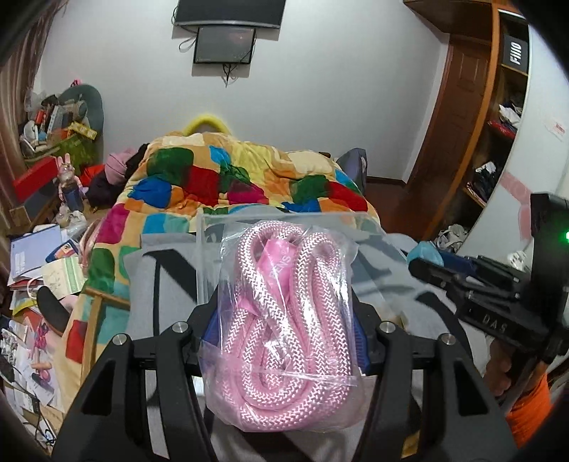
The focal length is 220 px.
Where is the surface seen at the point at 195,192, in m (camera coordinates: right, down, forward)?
(-0.287, -0.119, 0.653)

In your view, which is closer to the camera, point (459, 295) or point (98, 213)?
point (459, 295)

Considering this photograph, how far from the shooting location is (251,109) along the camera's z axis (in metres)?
1.465

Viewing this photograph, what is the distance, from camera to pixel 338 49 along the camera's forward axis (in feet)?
4.065

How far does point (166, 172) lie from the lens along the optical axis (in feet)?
1.947

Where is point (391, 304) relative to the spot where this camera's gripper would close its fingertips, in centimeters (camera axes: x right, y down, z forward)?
(15.9, 7.5, 15.2)

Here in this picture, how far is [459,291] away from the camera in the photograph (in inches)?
4.44

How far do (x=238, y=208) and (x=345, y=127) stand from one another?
1.551 m

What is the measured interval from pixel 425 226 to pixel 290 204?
167.7 centimetres

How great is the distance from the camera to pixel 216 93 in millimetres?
1299

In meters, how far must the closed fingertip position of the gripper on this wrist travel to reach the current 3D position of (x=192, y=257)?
0.206

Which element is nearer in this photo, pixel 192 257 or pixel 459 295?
pixel 459 295

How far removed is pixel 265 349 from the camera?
0.081 m

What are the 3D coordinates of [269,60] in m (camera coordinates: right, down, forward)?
(-0.112, -1.221, 1.223)

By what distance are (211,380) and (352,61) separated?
199.2cm

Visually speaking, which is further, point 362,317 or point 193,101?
point 193,101

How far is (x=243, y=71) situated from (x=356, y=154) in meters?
1.120

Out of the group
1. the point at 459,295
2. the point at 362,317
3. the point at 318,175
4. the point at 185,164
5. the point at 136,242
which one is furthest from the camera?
the point at 318,175

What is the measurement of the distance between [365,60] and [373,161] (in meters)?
1.059

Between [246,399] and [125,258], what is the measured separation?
337mm

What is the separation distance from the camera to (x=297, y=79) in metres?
1.371

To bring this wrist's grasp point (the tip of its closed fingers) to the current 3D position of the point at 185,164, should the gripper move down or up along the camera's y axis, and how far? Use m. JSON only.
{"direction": "up", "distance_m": 0.243}

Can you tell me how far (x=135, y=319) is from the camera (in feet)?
0.648

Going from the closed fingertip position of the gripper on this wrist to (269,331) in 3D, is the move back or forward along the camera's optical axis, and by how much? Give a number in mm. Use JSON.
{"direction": "back", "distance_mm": 44}

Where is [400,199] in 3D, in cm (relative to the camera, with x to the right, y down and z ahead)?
(124.9, -33.0, 211.1)

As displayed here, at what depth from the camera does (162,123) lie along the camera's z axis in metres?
1.304

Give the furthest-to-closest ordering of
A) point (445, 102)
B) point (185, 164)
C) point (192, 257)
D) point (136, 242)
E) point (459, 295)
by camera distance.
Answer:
point (445, 102)
point (185, 164)
point (136, 242)
point (192, 257)
point (459, 295)
